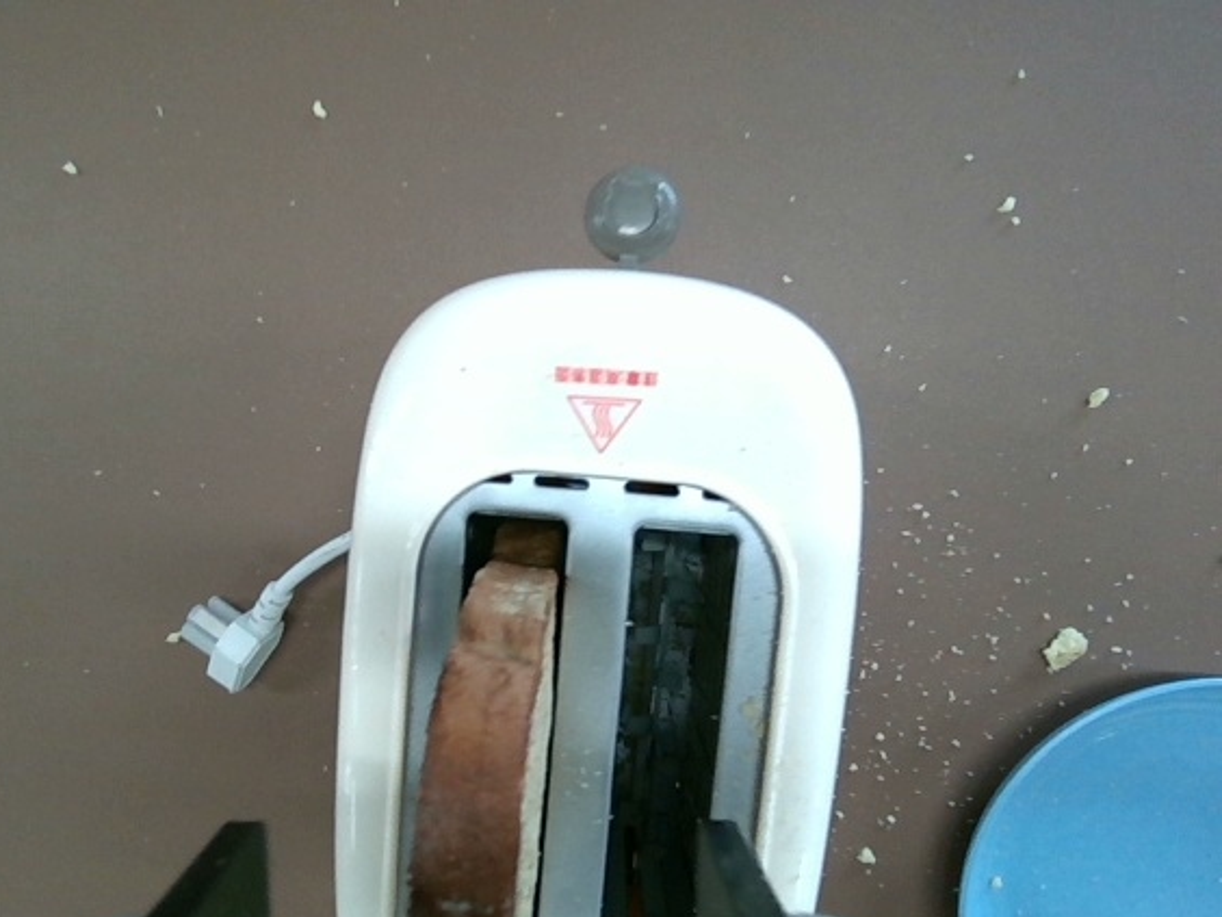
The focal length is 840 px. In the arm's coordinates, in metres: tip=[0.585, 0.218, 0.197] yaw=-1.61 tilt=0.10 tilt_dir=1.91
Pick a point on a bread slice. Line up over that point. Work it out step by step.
Bread slice: at (473, 868)
Spot straight below the gripper: (483, 847)
Gap right in the image ~ 0.003 m
Gap up in the image ~ 0.011 m (measured in the arm's xy plane; from this camera angle, the point appears below the landing spot)
Image right, in the arm's axes = (cos(yaw), sin(yaw)) = (cos(-1.61), sin(-1.61)) = (-0.039, -0.999)
Image up, in the arm's axes = (-sin(yaw), cos(yaw)) = (0.999, -0.039)
Move = gap right * image right + gap up * image up = 0.003 * (-0.039, -0.999) + 0.011 * (0.999, -0.039) = (0.011, -0.003) m
Goal = tip + move = (0.585, 0.218) + (0.011, -0.003) = (0.596, 0.215) m
Distance to move = sqrt(0.011**2 + (-0.003)**2) = 0.011 m
Already lined up (within 0.02 m)? 0.011 < 0.02, so yes
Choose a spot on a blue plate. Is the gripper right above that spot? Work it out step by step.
Blue plate: at (1095, 861)
Spot straight below the gripper: (483, 847)
Gap right in the image ~ 0.228 m
Gap up in the image ~ -0.107 m
Image right, in the arm's axes = (cos(yaw), sin(yaw)) = (cos(-1.61), sin(-1.61)) = (-0.039, -0.999)
Image up, in the arm's axes = (-sin(yaw), cos(yaw)) = (0.999, -0.039)
Move = gap right * image right + gap up * image up = 0.228 * (-0.039, -0.999) + (-0.107) * (0.999, -0.039) = (-0.116, -0.224) m
Goal = tip + move = (0.585, 0.218) + (-0.116, -0.224) = (0.469, -0.006) m
Distance to move = sqrt((-0.116)**2 + (-0.224)**2) = 0.252 m
Lined up (within 0.02 m)? 0.252 >= 0.02, so no
